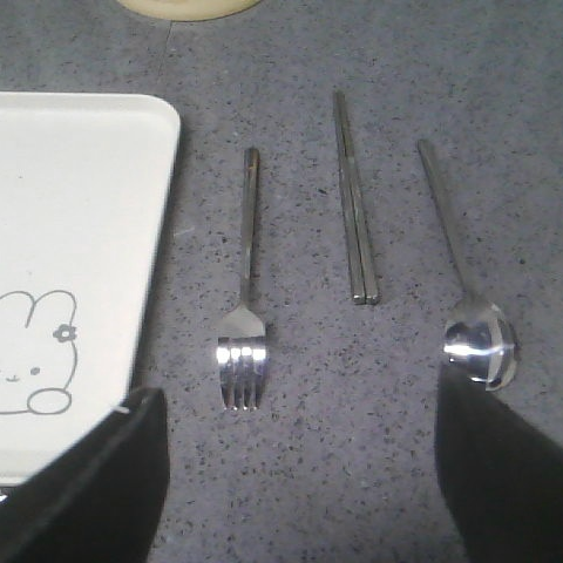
Q1. Estimate from the photo: is the spoon at column 479, row 334 more than 10 cm from the gripper's fingertips in a straight line?
A. No
B. Yes
A1. B. Yes

Q2. Would the fingertips overshoot the silver fork at column 242, row 331 if the gripper advanced 8 cm?
A. No
B. Yes
A2. A. No

Q3. I'm trying to figure out the layout here. Is the silver fork at column 242, row 331 on the left or the right of the spoon at column 479, row 334 in the photo?
A. right
B. left
A3. B. left

